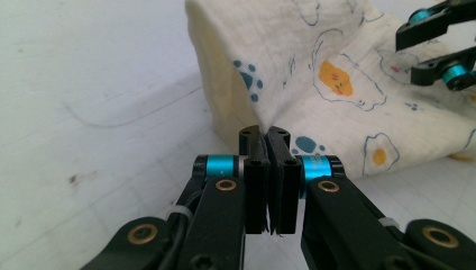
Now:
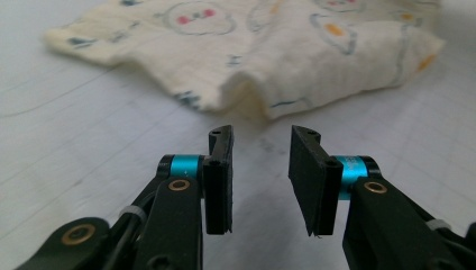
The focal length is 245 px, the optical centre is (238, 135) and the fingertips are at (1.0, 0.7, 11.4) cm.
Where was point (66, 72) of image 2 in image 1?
[156, 88]
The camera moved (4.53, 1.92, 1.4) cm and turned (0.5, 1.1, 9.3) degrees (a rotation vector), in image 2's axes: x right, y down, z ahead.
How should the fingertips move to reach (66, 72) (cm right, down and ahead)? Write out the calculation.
Match in image 1: (156, 88)
Lens distortion: small
Corrected for the turn = (156, 88) rotated by (-0.5, -1.1, -9.3) degrees = (144, 104)
Shift in x = 144 - 66 = 78 px
Pixels from centre = 144 - 238 = -94 px
Depth = (focal length * move right - pixels from centre * move ahead) / shift = (245 * 4.53 - (-94) * 1.4) / 78 = (1109.85 - (-131.6)) / 78 = 1241.45 / 78 = 15.9 cm
Right of the camera = (x - centre x) * depth / focal length = (66 - 238) * 15.9 / 245 = -11.2 cm
Down from the camera = (y - centre y) * depth / focal length = (72 - 135) * 15.9 / 245 = -4.1 cm
From the fingertips = (right, down, depth) - fingertips = (-11.2, -4.1, 15.9) - (1.0, 0.7, 11.4) = (-12.2, -4.8, 4.5) cm
Between the fingers? no
